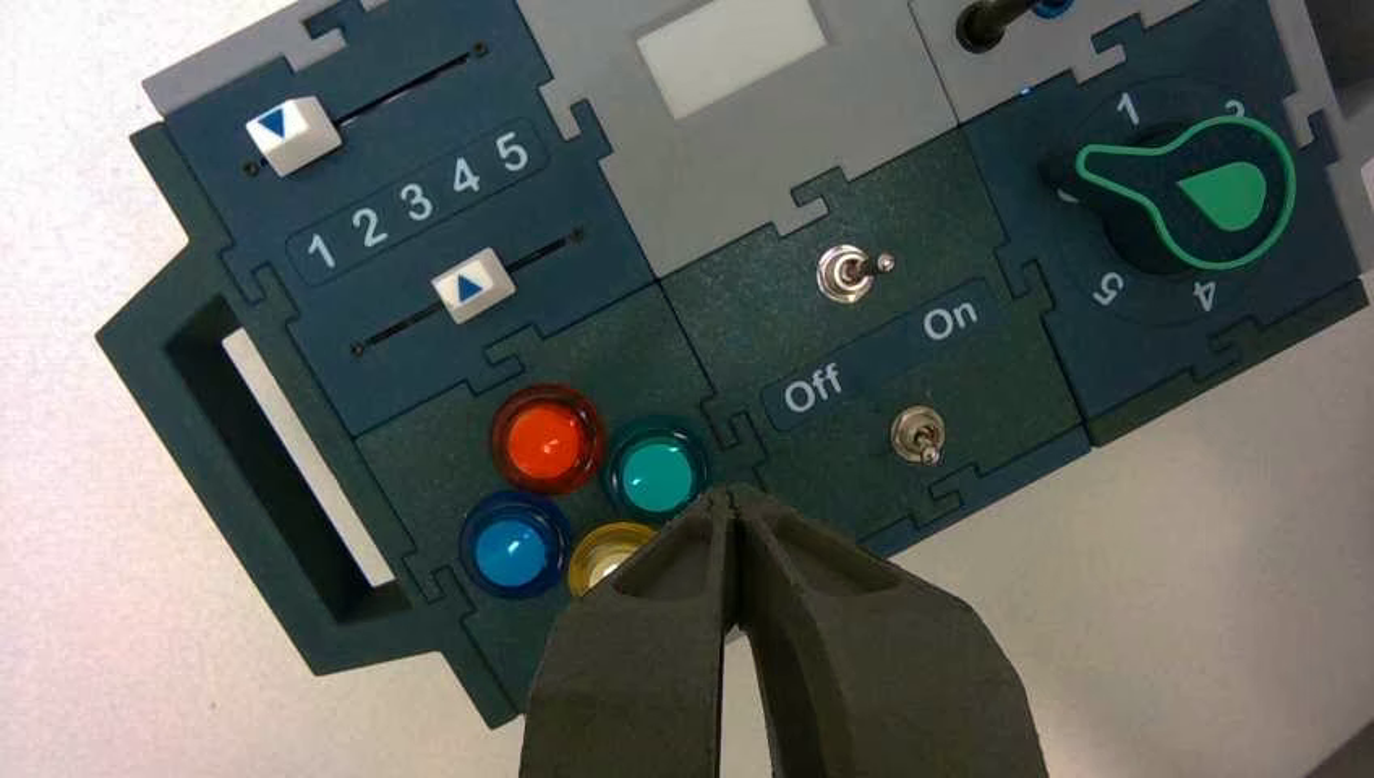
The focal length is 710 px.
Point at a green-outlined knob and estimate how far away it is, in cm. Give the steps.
Position in the image: (1194, 195)
Endpoints: (1171, 132), (1200, 270)
Apparent span = √((1200 − 1171)² + (270 − 132)²) = 141 px
Actual span ≈ 3.9 cm
Distance from the camera = focal length × actual span ÷ apparent span = 710 × 3.9 ÷ 141 = 19.6 cm
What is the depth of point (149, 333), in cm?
19.6
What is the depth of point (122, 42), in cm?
25.3
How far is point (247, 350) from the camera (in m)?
0.229
